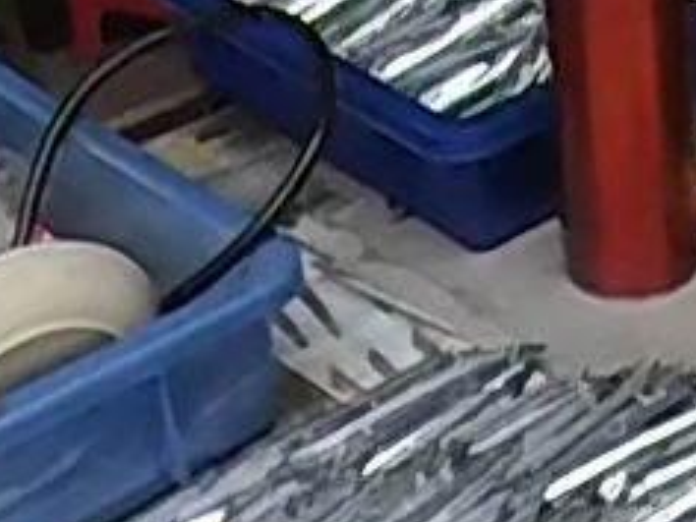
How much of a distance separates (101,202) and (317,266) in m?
0.097

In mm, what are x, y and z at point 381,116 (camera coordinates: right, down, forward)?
(15, -60, 688)

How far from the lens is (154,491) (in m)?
0.610

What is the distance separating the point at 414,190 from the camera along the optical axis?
28.05 inches

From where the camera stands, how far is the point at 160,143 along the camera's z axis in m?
0.847

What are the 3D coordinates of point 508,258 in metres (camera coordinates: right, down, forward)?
(0.070, -0.001, 0.711)

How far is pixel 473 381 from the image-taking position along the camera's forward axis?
624 mm

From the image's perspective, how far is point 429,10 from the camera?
76.5 centimetres

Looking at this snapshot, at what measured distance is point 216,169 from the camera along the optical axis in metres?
0.812

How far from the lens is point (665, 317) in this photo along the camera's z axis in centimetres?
66.6

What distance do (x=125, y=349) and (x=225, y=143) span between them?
28.3cm

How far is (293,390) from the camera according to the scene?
656mm

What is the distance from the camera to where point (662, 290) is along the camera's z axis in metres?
0.669

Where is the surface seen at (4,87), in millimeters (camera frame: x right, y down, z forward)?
(-144, -73, 727)
